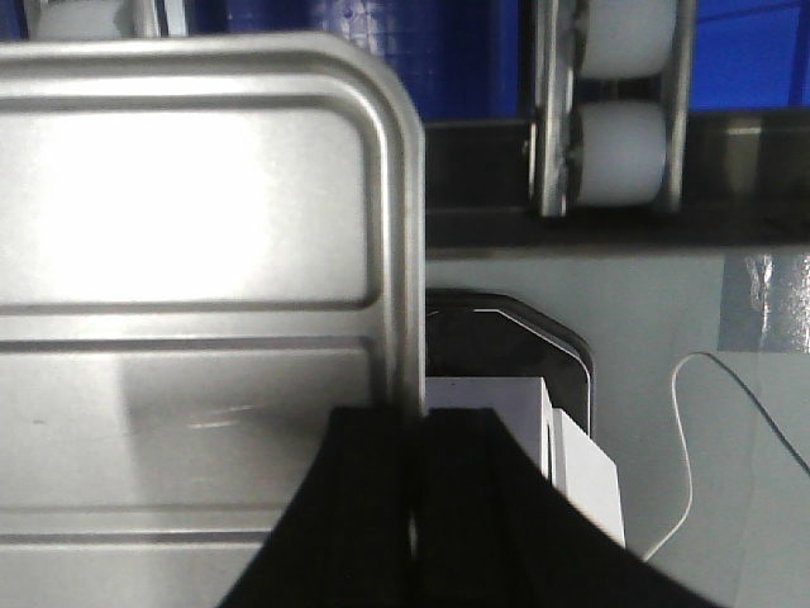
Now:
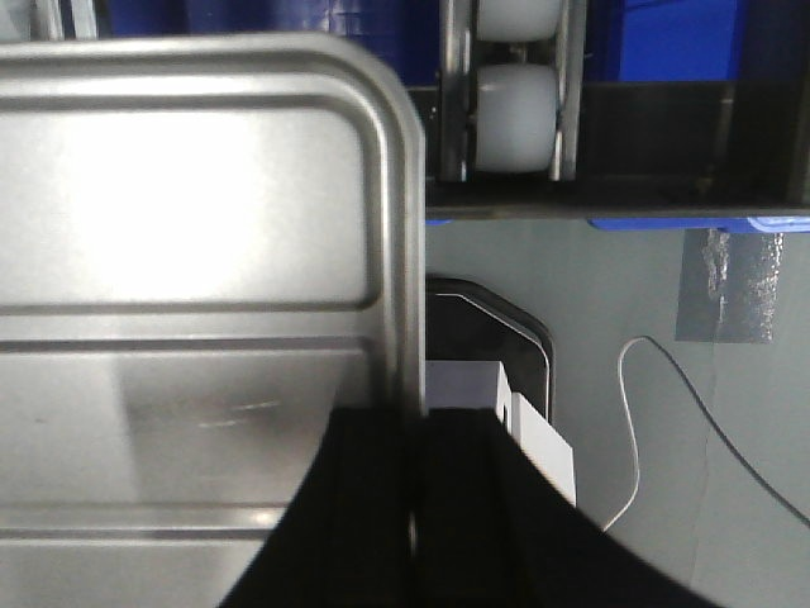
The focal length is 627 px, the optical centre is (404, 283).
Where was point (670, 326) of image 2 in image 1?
[712, 337]
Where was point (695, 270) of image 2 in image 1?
[738, 280]
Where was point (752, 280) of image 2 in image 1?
[796, 289]
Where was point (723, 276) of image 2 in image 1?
[766, 285]
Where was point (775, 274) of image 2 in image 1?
out of view
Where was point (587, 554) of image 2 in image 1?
on the gripper
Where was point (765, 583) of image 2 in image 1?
out of view
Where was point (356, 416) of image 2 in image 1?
on the gripper
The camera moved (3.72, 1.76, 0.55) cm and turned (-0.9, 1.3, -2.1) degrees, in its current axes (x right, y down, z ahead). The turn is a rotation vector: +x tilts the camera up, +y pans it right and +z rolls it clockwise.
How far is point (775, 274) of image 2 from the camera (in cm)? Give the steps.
Same point in image 1: out of view, so can't triangulate
Depth ≈ 91.3 cm
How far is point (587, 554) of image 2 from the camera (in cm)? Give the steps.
Same point in image 1: it moves with the camera, so can't triangulate
Depth ≈ 7.2 cm
